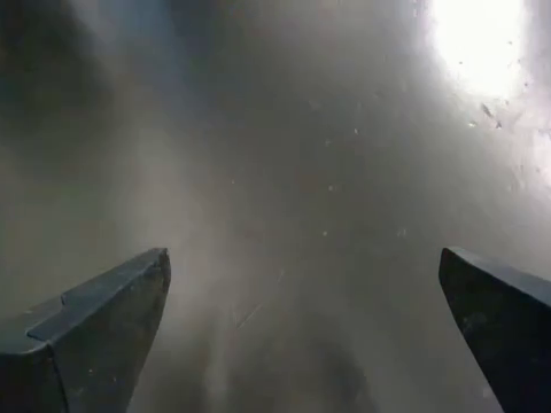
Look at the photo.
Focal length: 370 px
Input: What's the depth of the spot at 395,317 in this frame (centimetres)? Return JSON.
Output: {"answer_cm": 19.5}
Input: Which of the spot at 70,51 or the spot at 224,280 is the shorter distance from the camera? Return JSON.
Output: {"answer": "spot at 224,280"}
Input: Camera-to-spot at 421,350 range (centimetres)? Return JSON.
Output: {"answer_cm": 19.0}
